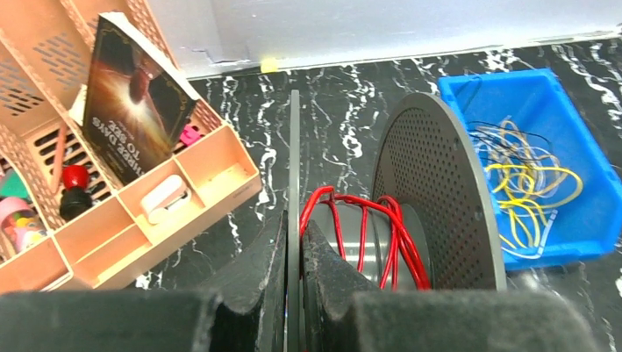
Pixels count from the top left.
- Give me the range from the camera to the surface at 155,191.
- Roughly 47cm.
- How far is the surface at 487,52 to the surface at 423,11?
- Roughly 15cm.
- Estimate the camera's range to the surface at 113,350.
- Roughly 3cm.
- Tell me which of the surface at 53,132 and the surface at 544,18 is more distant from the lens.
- The surface at 544,18.
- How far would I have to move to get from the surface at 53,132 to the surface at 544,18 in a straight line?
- Roughly 87cm.
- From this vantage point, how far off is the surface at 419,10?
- Roughly 65cm.
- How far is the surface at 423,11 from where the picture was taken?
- Roughly 65cm.
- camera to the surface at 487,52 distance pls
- Roughly 70cm.
